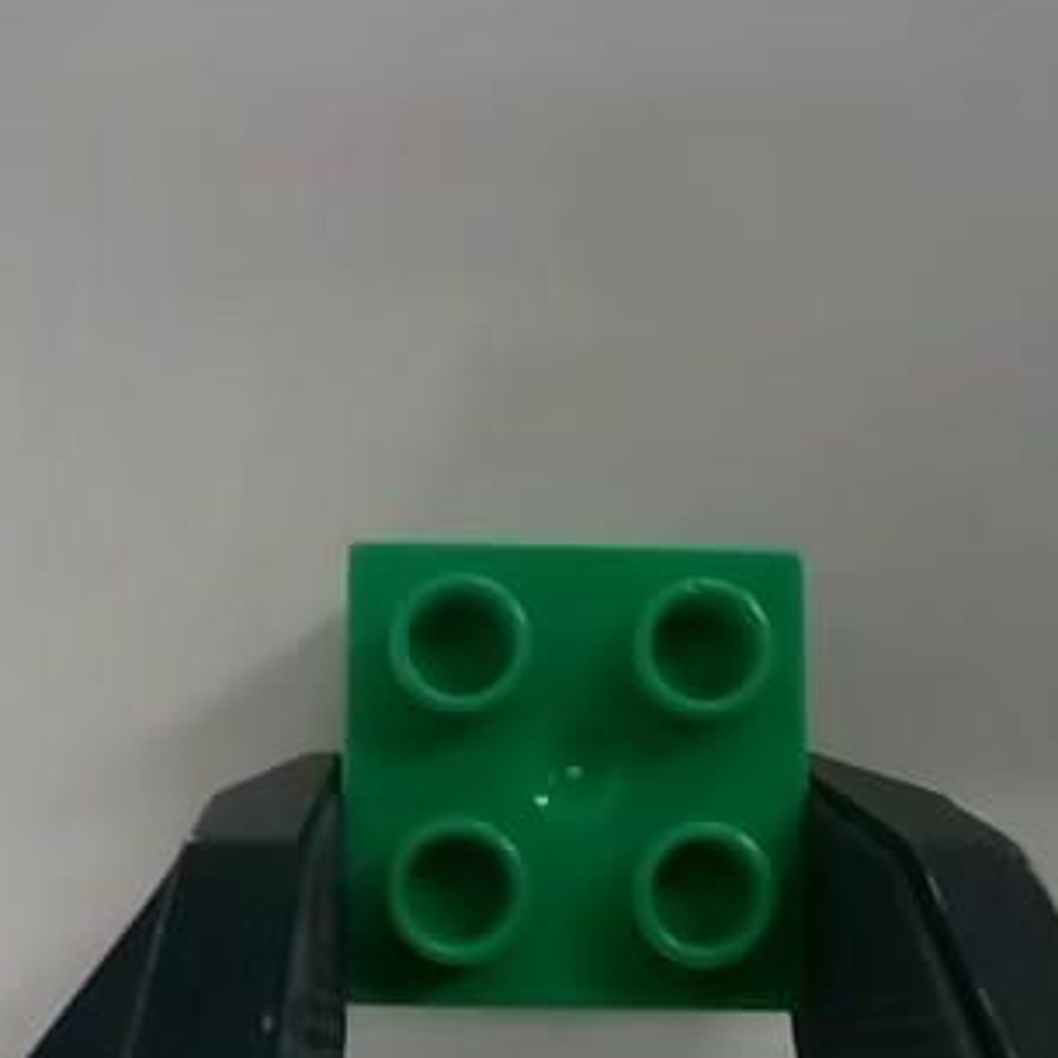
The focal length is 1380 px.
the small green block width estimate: 3.1 cm
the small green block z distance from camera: 9.2 cm
